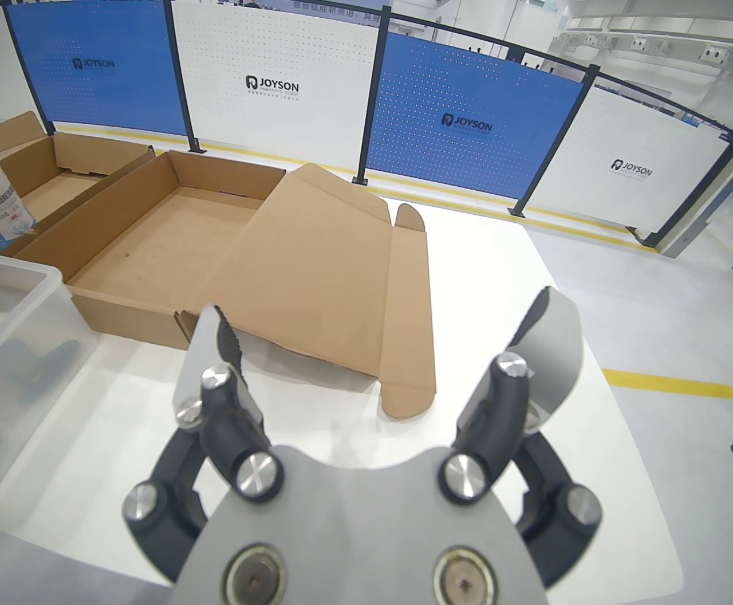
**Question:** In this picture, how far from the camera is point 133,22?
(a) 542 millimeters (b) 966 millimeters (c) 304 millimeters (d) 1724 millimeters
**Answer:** (d)

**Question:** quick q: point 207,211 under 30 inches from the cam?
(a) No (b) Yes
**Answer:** (b)

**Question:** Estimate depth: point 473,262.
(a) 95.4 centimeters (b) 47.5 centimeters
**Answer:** (b)

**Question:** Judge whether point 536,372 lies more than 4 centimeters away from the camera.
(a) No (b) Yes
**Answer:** (b)

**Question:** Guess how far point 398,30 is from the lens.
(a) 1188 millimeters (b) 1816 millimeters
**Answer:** (b)

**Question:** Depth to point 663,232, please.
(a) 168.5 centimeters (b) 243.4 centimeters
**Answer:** (b)

